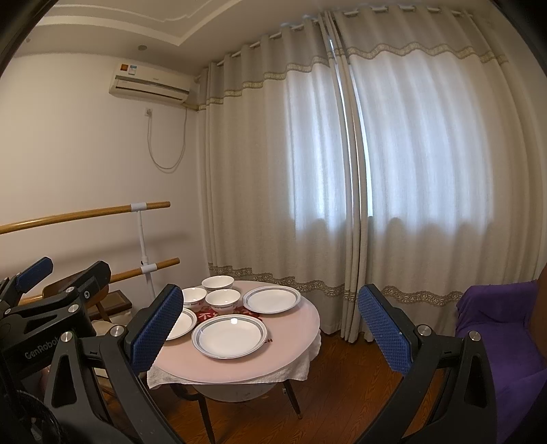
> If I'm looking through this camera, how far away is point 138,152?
5.3 ft.
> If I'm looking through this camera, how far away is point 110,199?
4.7 ft.
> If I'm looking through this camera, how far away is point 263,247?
5.8 ft.
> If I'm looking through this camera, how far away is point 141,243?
4.7 ft.
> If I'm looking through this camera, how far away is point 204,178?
6.6 ft.
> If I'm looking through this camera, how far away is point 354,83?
3.4 ft.
